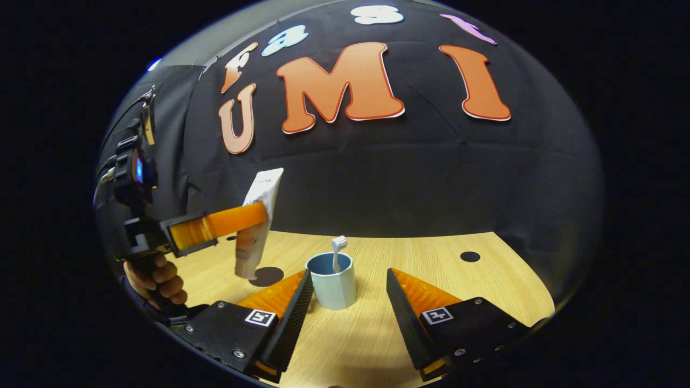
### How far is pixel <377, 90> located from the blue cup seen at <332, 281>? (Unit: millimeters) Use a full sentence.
The 3D distance between pixel <377, 90> and the blue cup seen at <332, 281> comes to 476 mm.

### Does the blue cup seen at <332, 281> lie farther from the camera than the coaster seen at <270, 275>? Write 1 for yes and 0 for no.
0

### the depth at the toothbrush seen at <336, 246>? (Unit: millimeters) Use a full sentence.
Relative to the camera, the toothbrush seen at <336, 246> sits at a depth of 192 mm.

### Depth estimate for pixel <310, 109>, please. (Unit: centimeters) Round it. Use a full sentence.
Relative to the camera, pixel <310, 109> sits at a depth of 43 cm.

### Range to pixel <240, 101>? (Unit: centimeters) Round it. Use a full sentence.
From where the picture was taken, pixel <240, 101> is about 50 cm away.

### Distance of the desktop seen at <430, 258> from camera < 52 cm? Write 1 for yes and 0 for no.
1

